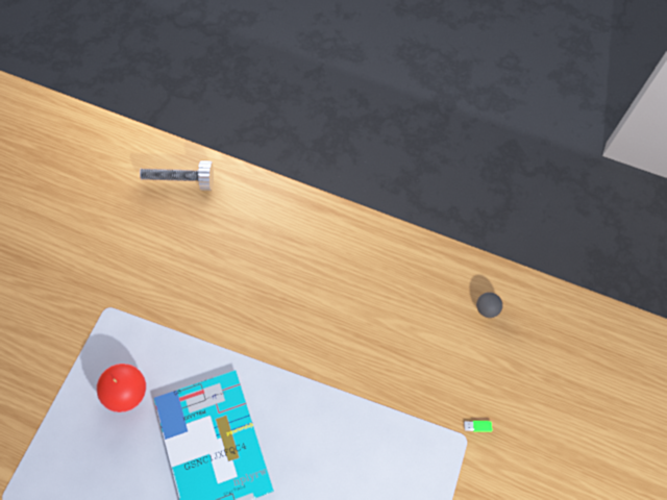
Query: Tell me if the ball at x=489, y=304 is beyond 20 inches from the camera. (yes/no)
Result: Yes.
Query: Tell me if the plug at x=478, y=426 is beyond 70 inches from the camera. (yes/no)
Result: No.
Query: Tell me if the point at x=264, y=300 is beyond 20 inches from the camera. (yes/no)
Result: Yes.
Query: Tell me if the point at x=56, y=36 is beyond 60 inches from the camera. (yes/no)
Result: Yes.
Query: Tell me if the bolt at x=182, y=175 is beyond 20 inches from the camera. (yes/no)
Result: Yes.
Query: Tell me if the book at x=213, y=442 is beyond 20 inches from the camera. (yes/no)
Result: Yes.
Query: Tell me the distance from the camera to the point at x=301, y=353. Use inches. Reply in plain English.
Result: Along the camera's viewing axis, the point at x=301, y=353 is 41.0 inches out.
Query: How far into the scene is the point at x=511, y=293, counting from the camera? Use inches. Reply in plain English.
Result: Along the camera's viewing axis, the point at x=511, y=293 is 43.1 inches out.
